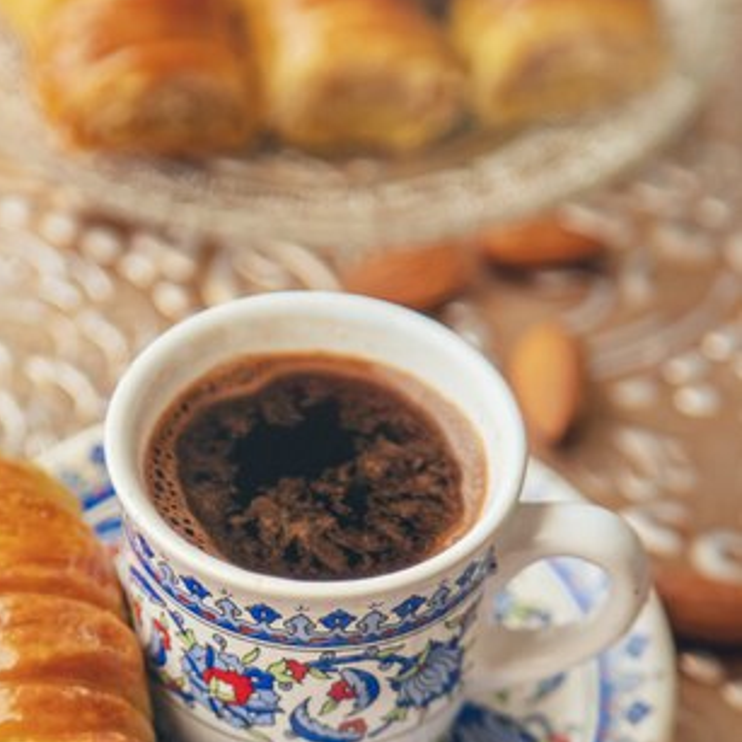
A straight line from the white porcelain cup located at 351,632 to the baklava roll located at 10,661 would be 0.050 meters long.
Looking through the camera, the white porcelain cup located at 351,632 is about 0.416 meters away.
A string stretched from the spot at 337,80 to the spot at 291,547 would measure 0.180 meters.
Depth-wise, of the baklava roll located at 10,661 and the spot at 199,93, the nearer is the baklava roll located at 10,661.
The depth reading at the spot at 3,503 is 0.442 meters.
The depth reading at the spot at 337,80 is 0.578 meters.
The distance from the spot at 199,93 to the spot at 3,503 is 0.154 meters.
